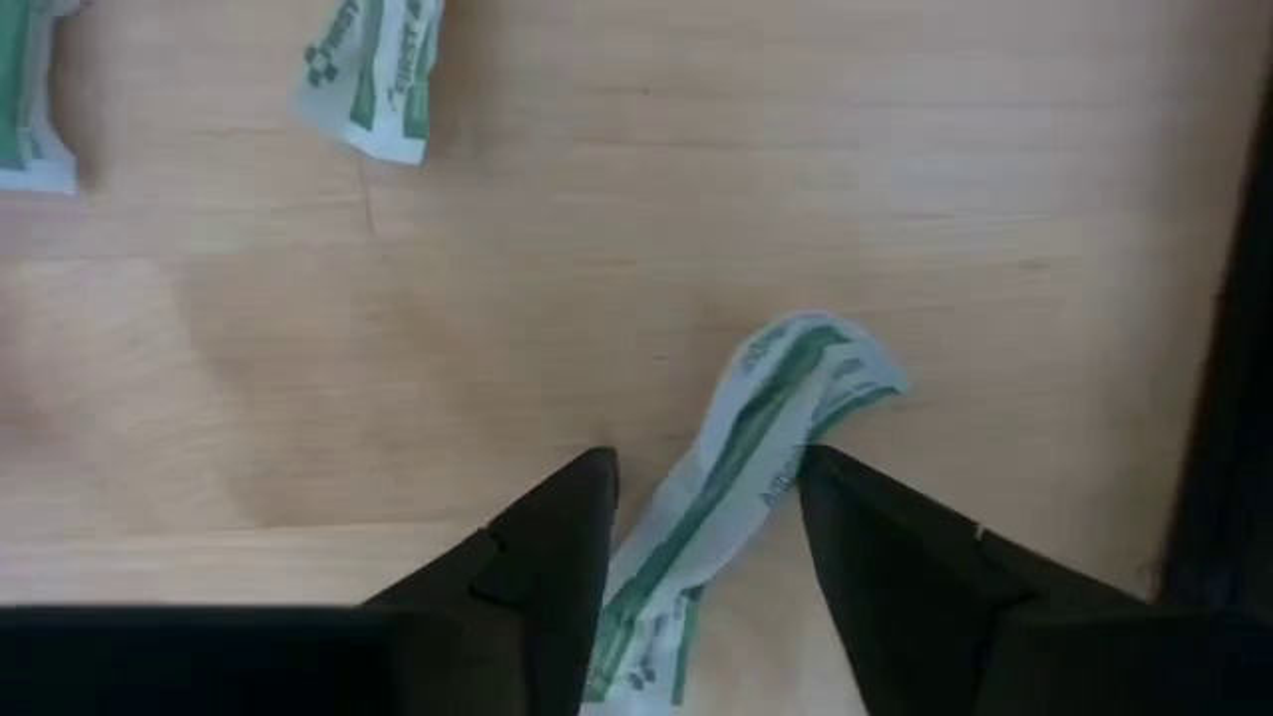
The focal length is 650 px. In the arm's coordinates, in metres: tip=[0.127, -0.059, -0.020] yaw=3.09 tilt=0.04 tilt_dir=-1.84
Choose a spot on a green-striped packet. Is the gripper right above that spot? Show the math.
Green-striped packet: pixel (810, 370)
Spot straight below the gripper: (704, 467)
Offset right in the picture ≈ 0.017 m
Offset up in the picture ≈ 0.015 m
Picture right, in the arm's axes = (cos(yaw), sin(yaw)) = (cos(3.09), sin(3.09)) = (-0.999, 0.052)
Picture up, in the arm's axes = (-sin(yaw), cos(yaw)) = (-0.052, -0.999)
Move = offset right × picture right + offset up × picture up = 0.017 × (-0.999, 0.052) + 0.015 × (-0.052, -0.999) = (-0.018, -0.014) m
Goal = tip + move = (0.127, -0.059) + (-0.018, -0.014) = (0.109, -0.073) m
Distance to move = √((-0.018)² + (-0.014)²) = 0.023 m
Lined up (within 0.02 m)? 0.023 ≥ 0.02, so no
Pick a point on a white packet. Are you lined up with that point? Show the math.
White packet: pixel (36, 160)
Spot straight below the gripper: (704, 467)
Offset right in the picture ≈ -0.094 m
Offset up in the picture ≈ 0.050 m
Picture right, in the arm's axes = (cos(yaw), sin(yaw)) = (cos(3.09), sin(3.09)) = (-0.999, 0.052)
Picture up, in the arm's axes = (-sin(yaw), cos(yaw)) = (-0.052, -0.999)
Move = offset right × picture right + offset up × picture up = -0.094 × (-0.999, 0.052) + 0.050 × (-0.052, -0.999) = (0.091, -0.055) m
Goal = tip + move = (0.127, -0.059) + (0.091, -0.055) = (0.218, -0.114) m
Distance to move = √(0.091² + (-0.055)²) = 0.106 m
Lined up (within 0.02 m)? 0.106 ≥ 0.02, so no
